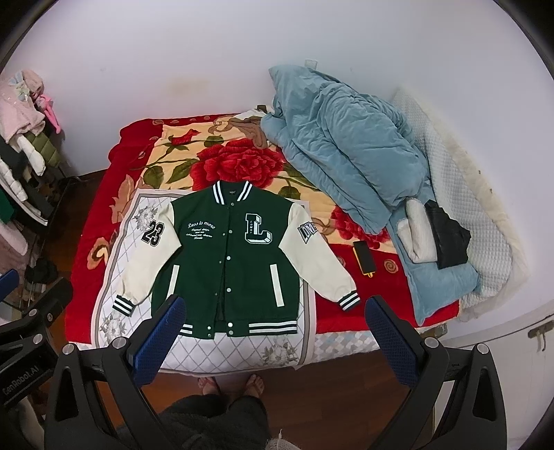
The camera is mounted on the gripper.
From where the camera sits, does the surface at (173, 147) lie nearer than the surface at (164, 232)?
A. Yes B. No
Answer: B. No
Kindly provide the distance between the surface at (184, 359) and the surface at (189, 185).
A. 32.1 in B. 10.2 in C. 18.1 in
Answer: A. 32.1 in
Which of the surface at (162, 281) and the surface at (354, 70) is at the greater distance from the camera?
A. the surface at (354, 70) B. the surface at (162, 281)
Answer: A. the surface at (354, 70)
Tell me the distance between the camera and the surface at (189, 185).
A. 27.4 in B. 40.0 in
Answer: B. 40.0 in
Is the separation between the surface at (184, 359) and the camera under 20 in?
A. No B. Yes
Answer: A. No
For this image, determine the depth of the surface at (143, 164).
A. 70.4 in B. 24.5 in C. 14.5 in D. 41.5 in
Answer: D. 41.5 in
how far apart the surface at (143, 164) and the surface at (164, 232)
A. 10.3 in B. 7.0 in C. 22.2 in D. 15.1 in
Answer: C. 22.2 in
